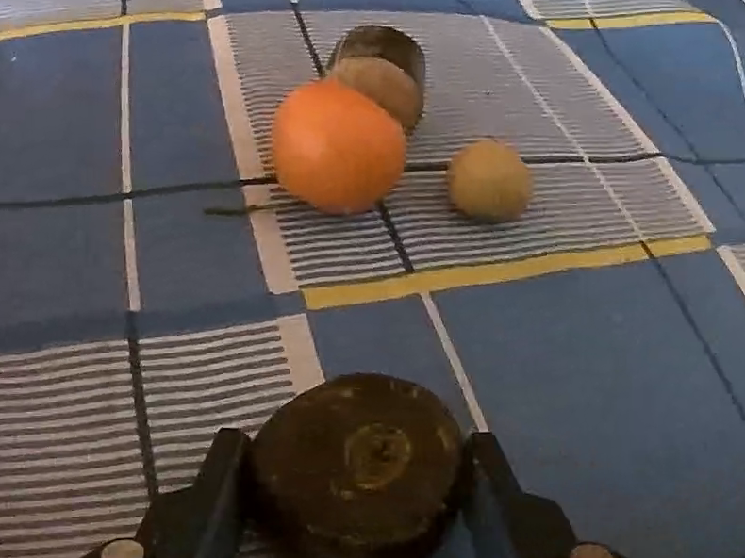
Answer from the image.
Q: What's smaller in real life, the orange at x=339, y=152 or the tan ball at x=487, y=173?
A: The tan ball.
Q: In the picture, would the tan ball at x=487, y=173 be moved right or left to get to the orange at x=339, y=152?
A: Left.
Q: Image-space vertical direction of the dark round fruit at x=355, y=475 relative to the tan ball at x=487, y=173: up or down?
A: Down.
